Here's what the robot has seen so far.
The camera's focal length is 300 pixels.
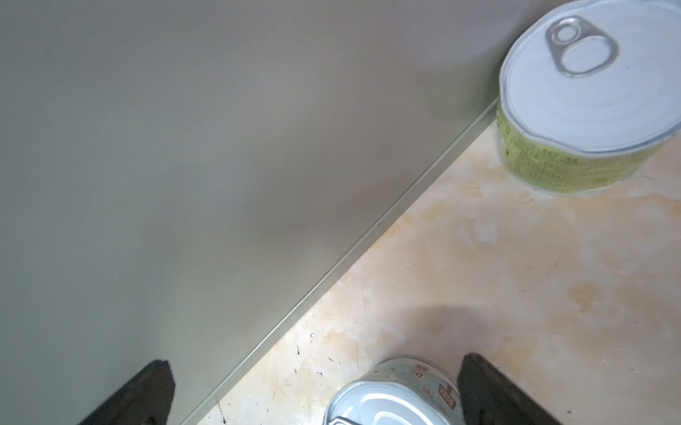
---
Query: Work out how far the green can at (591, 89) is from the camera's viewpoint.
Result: 14.1 cm
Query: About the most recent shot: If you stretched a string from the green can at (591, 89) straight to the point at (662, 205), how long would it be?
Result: 8.0 cm
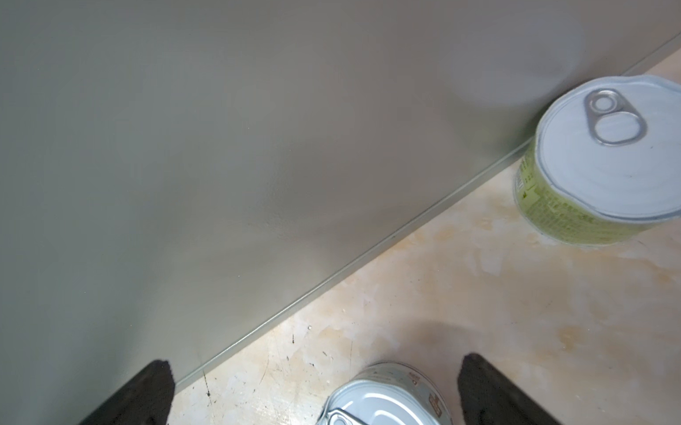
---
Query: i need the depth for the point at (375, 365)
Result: 21.5 cm
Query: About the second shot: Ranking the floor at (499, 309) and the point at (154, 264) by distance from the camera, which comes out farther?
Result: the floor at (499, 309)
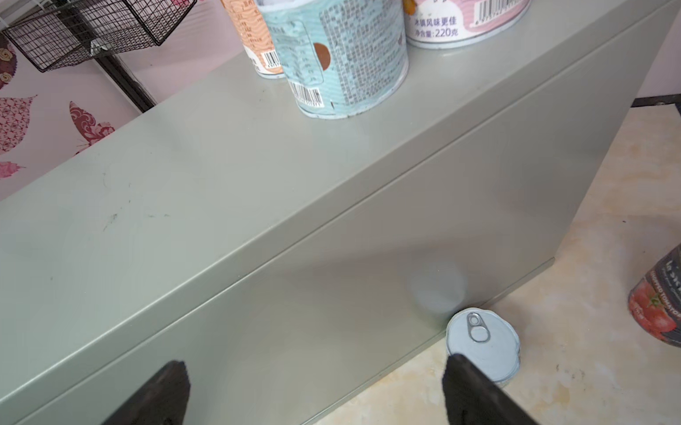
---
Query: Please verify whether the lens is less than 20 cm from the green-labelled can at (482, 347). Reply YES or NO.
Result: NO
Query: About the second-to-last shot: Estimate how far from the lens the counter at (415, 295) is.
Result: 22.9 cm
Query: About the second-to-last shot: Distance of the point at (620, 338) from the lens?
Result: 19.0 cm
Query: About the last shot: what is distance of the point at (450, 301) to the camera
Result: 34.3 cm
